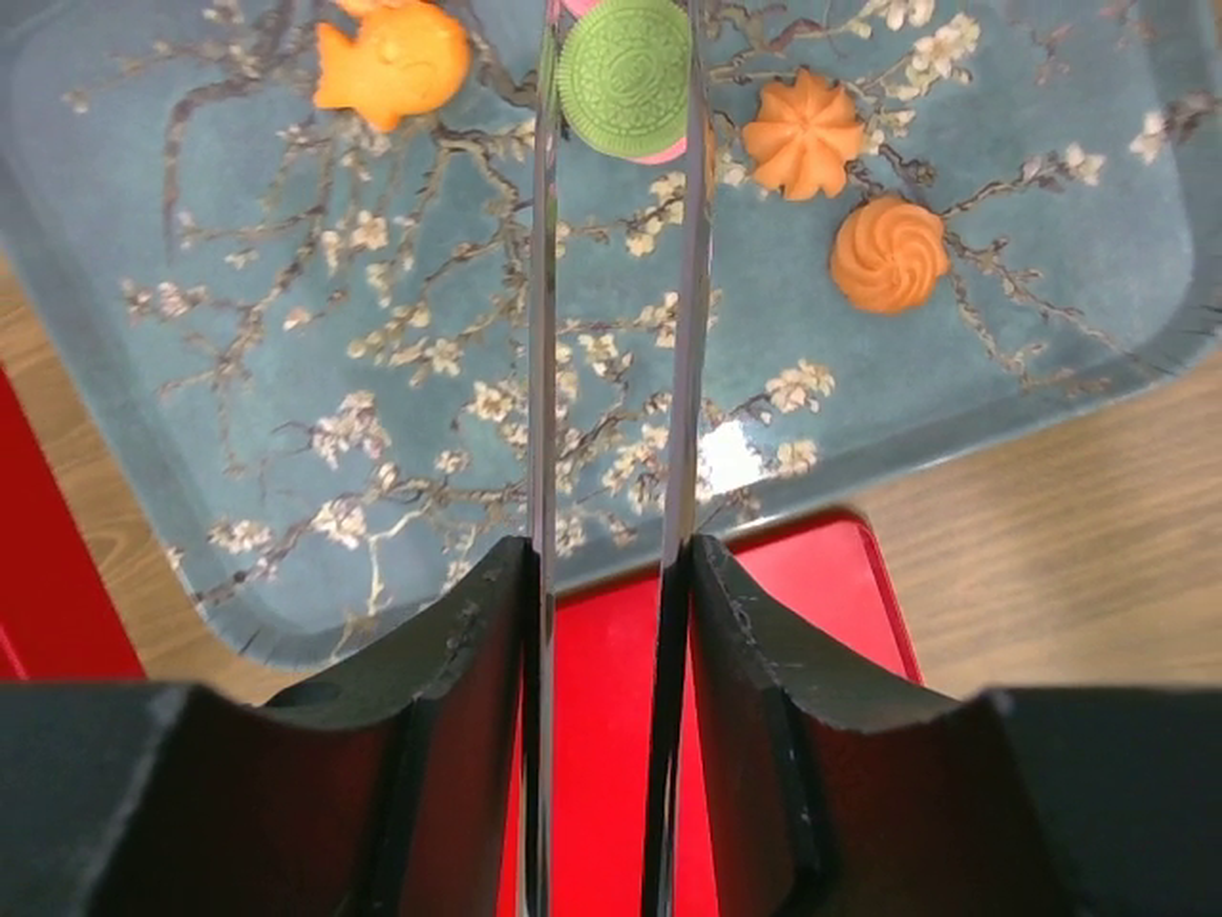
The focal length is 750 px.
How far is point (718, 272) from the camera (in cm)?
28.8
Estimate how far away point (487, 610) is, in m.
0.103
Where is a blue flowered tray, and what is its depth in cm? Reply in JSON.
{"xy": [277, 291], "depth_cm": 31.4}
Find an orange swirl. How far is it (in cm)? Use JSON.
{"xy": [888, 253], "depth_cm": 26.6}
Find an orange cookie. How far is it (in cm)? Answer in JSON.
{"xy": [804, 134], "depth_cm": 26.1}
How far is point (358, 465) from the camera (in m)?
0.331
